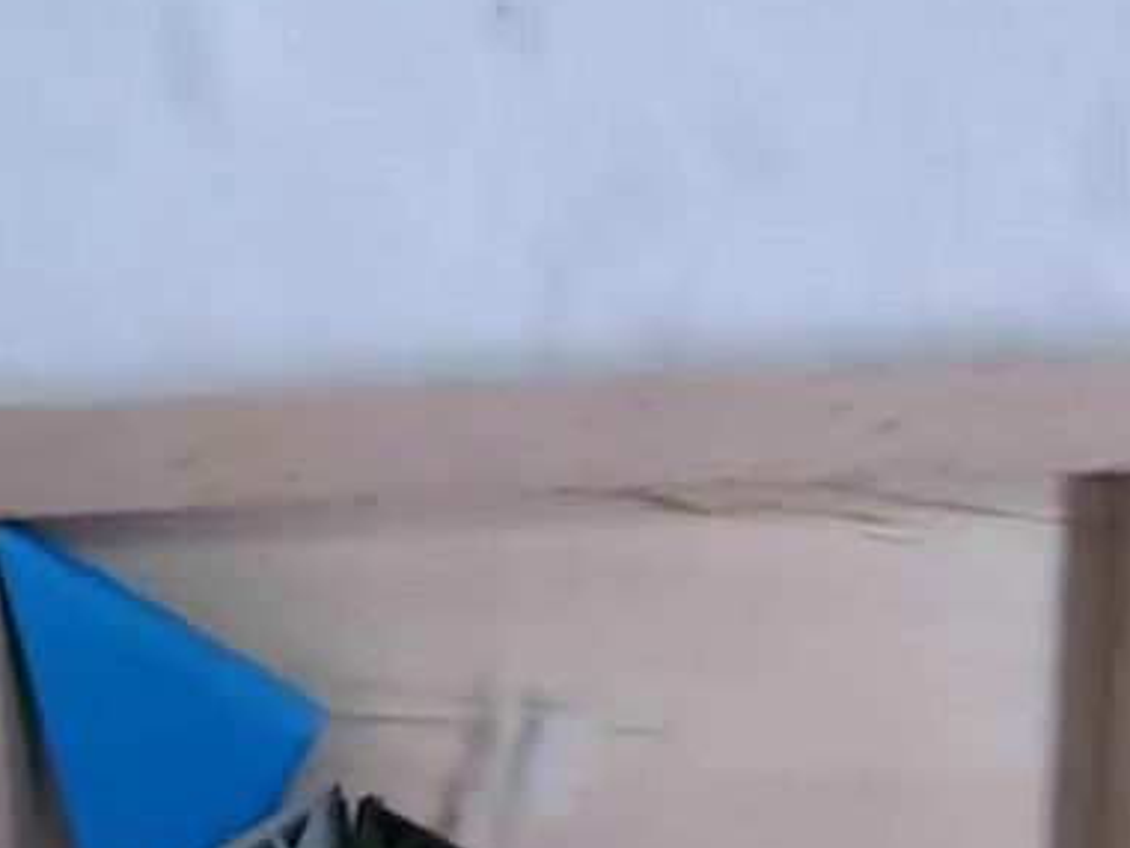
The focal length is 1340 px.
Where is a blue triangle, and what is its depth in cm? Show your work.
Location: (176, 742)
Edge pixels: (39, 727), (257, 666)
Size in the image = sqrt((257 - 39)^2 + (727 - 666)^2) = 226 px
True size ≈ 2.0 cm
Depth = focal length * true size / size in the image = 1340 * 2.0 / 226 = 11.9 cm
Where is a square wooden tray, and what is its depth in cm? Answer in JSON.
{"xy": [837, 682], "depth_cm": 12.2}
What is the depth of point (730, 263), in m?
0.12
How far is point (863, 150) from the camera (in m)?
0.12
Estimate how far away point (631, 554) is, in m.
0.12
